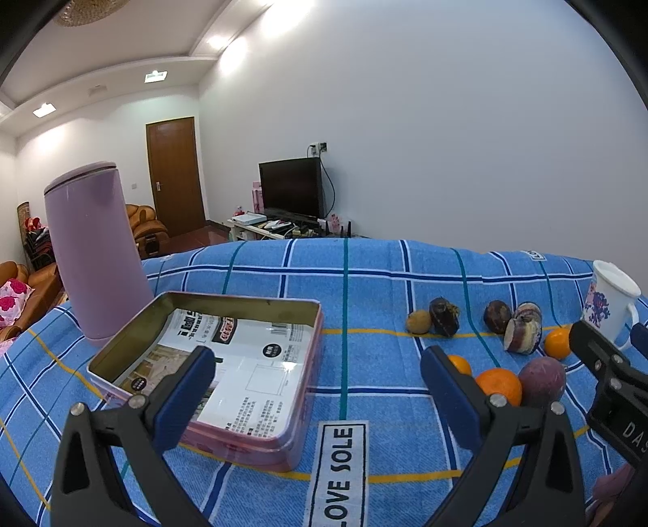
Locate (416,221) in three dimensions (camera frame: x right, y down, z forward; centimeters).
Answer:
(56.8, -31.9, 132.4)

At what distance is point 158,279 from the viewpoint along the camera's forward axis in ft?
1.177

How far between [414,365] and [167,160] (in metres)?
4.509

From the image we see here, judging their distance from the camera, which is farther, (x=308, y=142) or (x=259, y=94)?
(x=259, y=94)

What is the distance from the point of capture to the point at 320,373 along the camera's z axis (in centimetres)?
21.4

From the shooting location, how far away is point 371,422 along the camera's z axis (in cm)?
15.8

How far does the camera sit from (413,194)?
4.185 feet

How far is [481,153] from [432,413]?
48.71 inches

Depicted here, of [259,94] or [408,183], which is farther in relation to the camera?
[259,94]

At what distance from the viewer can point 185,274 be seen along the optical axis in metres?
0.338

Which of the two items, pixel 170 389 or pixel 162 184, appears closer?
pixel 170 389

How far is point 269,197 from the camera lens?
209.7cm

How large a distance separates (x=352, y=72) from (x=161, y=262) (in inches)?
63.92

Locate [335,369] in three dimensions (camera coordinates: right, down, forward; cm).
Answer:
(1.7, 8.4, 21.6)

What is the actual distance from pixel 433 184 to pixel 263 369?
1.296 metres

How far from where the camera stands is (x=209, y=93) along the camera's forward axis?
277.8 centimetres

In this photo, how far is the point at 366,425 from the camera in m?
0.157

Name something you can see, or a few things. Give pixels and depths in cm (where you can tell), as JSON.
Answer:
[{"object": "television", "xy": [291, 189], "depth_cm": 184.0}, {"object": "tall lilac flask", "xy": [94, 251]}, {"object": "open pink tin", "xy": [263, 368], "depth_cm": 21.9}]
